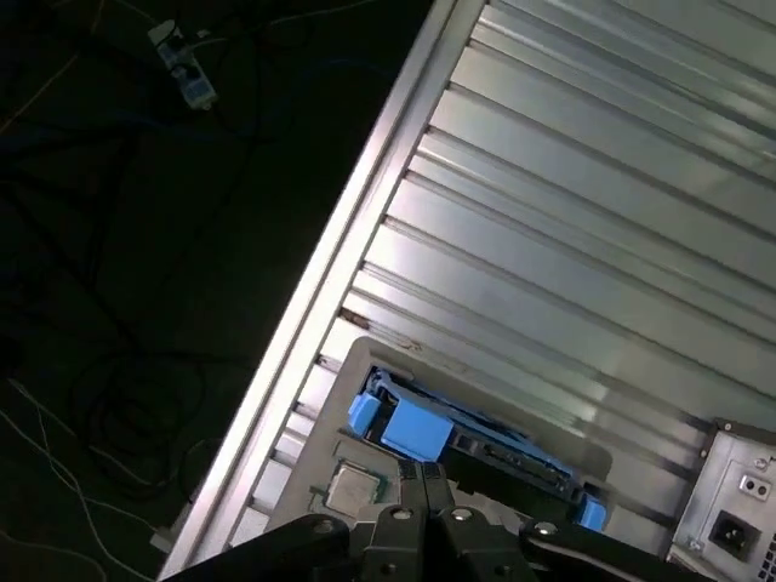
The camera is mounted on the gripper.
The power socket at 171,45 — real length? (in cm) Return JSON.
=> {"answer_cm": 24.2}
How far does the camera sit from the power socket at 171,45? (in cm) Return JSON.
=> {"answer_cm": 119.1}
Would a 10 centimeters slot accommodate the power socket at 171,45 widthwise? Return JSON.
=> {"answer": true}
